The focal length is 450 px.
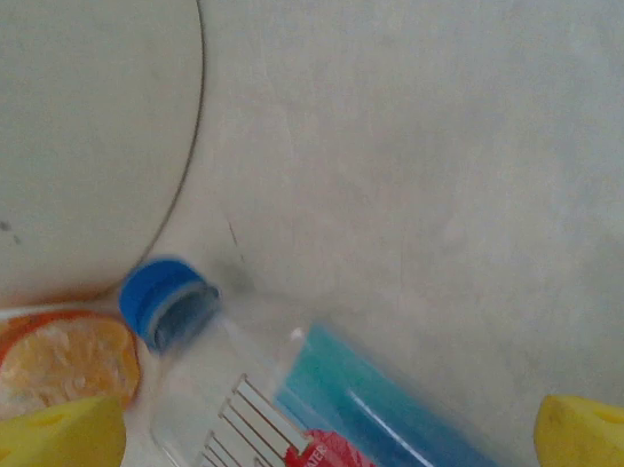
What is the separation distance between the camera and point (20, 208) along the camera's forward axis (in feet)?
0.530

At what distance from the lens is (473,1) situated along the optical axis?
13.9cm

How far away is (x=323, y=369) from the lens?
0.155m

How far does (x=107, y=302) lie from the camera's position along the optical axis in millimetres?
233

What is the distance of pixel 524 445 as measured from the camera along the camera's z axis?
12.0 centimetres

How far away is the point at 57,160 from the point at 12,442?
11.8 cm

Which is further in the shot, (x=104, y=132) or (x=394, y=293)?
(x=104, y=132)

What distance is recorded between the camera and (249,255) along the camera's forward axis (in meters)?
0.184

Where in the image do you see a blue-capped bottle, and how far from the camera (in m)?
(305, 433), 0.095 m

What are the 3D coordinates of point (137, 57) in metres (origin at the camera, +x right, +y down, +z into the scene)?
(-0.067, -0.068, 0.177)

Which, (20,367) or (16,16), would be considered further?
(20,367)

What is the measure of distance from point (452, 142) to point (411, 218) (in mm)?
27

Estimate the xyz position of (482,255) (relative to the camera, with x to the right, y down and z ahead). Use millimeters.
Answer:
(50, 7, 131)

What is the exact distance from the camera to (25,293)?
19.9 cm

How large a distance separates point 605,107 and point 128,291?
15.7 centimetres

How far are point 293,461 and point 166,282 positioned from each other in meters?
0.085

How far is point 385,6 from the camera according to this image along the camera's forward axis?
0.516ft

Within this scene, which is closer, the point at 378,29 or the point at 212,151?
the point at 378,29
